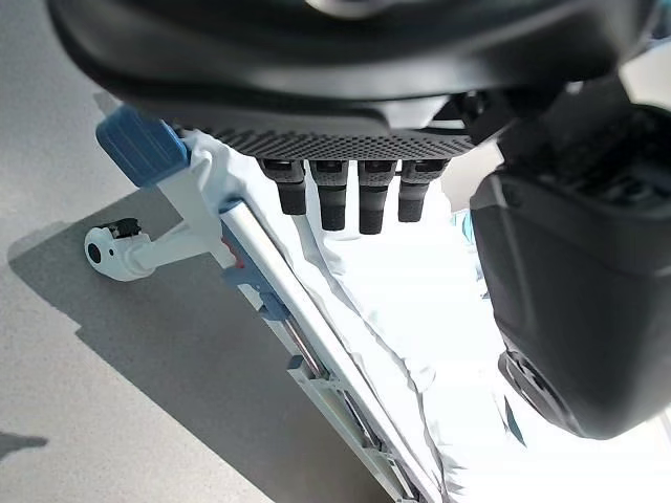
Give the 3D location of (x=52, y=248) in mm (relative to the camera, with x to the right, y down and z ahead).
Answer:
(-549, -29, 584)

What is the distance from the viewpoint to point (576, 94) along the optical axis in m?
0.055

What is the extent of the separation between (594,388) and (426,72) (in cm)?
7.5

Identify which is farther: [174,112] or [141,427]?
[141,427]

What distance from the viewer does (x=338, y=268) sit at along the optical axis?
35.0 centimetres

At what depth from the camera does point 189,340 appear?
2.428ft

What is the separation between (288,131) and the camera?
0.066m

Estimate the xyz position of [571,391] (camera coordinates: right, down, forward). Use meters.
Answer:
(0.053, 0.030, 0.077)

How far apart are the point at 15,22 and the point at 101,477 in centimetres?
88.9

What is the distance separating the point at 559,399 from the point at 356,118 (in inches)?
3.35

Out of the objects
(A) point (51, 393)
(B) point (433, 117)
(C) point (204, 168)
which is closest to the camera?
(B) point (433, 117)

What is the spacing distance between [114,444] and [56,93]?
710 millimetres

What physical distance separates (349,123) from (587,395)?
8.0cm

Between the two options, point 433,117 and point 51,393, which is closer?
point 433,117

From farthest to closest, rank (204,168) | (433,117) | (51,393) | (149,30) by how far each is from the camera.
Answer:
(51,393)
(204,168)
(433,117)
(149,30)

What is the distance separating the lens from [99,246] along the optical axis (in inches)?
23.75

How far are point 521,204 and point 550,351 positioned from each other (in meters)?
0.037

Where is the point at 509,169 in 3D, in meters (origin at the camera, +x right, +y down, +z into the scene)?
(0.033, -0.020, 0.066)

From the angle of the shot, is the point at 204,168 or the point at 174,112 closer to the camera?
the point at 174,112

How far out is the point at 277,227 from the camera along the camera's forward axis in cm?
29.8

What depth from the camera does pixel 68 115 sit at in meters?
0.659

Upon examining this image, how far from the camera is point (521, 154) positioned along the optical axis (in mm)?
63

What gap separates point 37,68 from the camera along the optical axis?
2.067 ft
